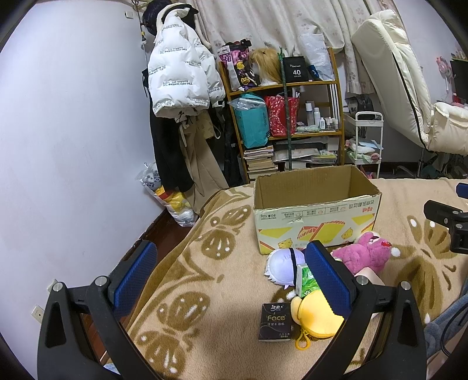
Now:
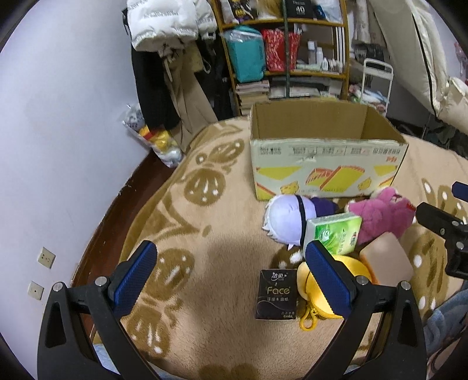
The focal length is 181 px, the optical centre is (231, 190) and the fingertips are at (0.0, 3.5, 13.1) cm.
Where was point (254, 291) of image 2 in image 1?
[257, 321]
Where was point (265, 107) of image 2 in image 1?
[266, 179]
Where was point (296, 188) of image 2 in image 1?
[290, 243]
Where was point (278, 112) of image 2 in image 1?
[277, 183]
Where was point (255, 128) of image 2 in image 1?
[258, 198]
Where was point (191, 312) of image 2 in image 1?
[206, 338]
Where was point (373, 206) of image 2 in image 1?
[352, 249]
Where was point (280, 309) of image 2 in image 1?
[278, 331]
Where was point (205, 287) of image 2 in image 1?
[218, 319]
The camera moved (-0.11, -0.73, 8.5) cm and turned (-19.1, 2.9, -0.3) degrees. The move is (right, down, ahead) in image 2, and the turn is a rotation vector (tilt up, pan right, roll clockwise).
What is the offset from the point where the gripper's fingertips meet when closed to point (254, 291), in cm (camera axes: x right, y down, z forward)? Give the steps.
Match in image 1: (257, 321)
Lens distortion: too large to triangulate
Depth ≈ 20.6 cm
Right of the camera ≈ 2.9 cm
Down from the camera ≈ 13.0 cm
Offset = (right, down, depth) - fingertips = (2.9, 13.0, 20.6) - (0.0, 3.5, 13.1) = (2.9, 9.5, 7.5) cm
Between the fingers? no
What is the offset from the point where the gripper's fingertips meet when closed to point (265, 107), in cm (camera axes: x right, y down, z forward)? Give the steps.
Match in image 1: (266, 179)
Lens distortion: small
Without the rotation = (266, 179) rotated by (19.1, -2.9, 0.3) degrees = (259, 115)
Parallax in y = 115 - 107 = 8 px, too small to triangulate
Depth ≈ 30.4 cm
Right of the camera ≈ 6.2 cm
Down from the camera ≈ -15.3 cm
Offset = (right, down, depth) - fingertips = (6.2, -15.3, 30.4) - (0.0, 3.5, 13.1) = (6.2, -18.8, 17.3) cm
Between the fingers? no
